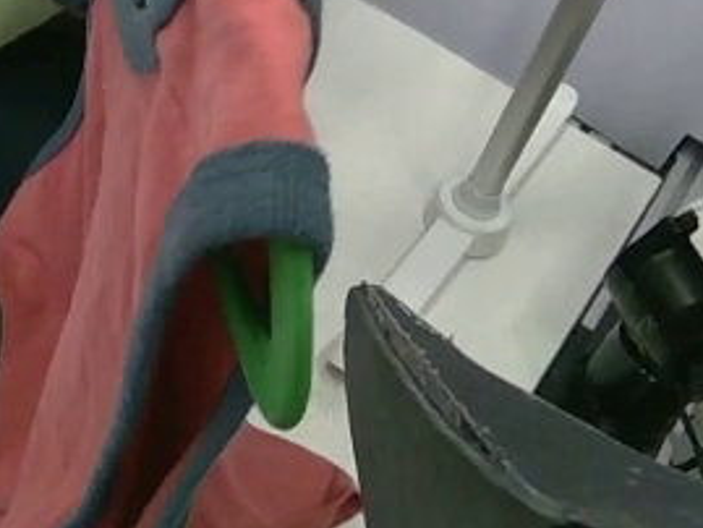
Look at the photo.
pixel (393,254) depth value:
73.2 cm.
pixel (359,247) depth from viewpoint:
72.6 cm.
farther item, pixel (395,503) vs pixel (678,244):
Pixel (678,244).
estimated 3D distance, pixel (678,244) to pixel (539,168):
25.9 cm.
pixel (539,168) distance to camera:
84.2 cm.
pixel (382,87) depth estimate:
85.0 cm.
pixel (382,87) to pixel (359,247) dist:
18.2 cm.
pixel (495,103) distance from lens:
88.1 cm.
